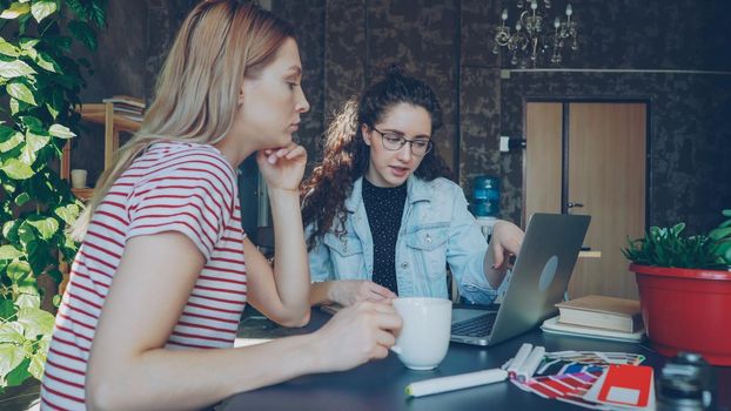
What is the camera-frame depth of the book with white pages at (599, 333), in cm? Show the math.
Opposite edges: (542, 323), (643, 337)
Real size across the line of sight ≈ 18.8 cm
Size in pixels = √((643 − 542)² + (337 − 323)²) = 102 px
Focal length ≈ 650 px
Depth = focal length × real size / size in pixels = 650 × 18.8 / 102 = 119.8 cm
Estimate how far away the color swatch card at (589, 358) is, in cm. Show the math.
Opposite edges: (544, 355), (645, 360)
Real size across the line of sight ≈ 15.7 cm
Size in pixels = √((645 − 544)² + (360 − 355)²) = 101 px
Depth = focal length × real size / size in pixels = 650 × 15.7 / 101 = 101.0 cm
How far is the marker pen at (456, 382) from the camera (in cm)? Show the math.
Opposite edges: (405, 391), (508, 373)
Real size across the line of sight ≈ 13.1 cm
Size in pixels = √((508 − 405)² + (391 − 373)²) = 105 px
Depth = focal length × real size / size in pixels = 650 × 13.1 / 105 = 81.1 cm
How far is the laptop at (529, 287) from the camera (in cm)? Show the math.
Opposite edges: (585, 215), (474, 345)
Real size across the line of sight ≈ 30.0 cm
Size in pixels = √((585 − 474)² + (345 − 215)²) = 171 px
Depth = focal length × real size / size in pixels = 650 × 30.0 / 171 = 114.0 cm
